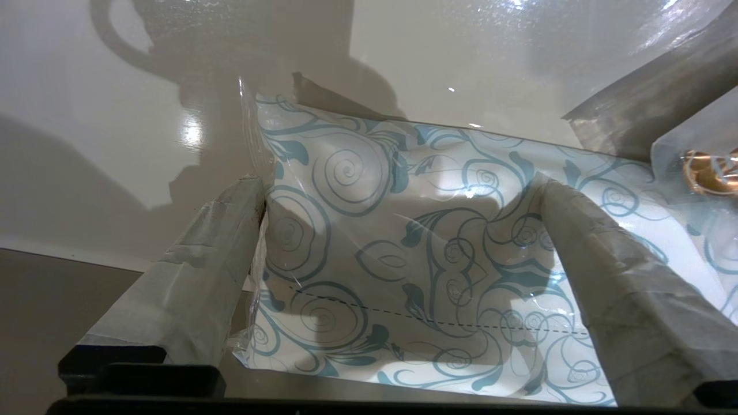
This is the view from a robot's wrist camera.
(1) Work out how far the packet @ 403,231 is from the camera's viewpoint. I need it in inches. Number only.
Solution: 6.1
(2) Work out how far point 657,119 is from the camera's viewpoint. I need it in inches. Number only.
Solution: 6.2
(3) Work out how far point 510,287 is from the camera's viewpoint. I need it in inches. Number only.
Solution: 6.4
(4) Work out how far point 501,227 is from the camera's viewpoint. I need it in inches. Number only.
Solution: 6.2
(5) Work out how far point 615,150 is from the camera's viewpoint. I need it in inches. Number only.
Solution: 6.7
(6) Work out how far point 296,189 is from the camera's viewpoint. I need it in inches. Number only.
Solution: 6.0
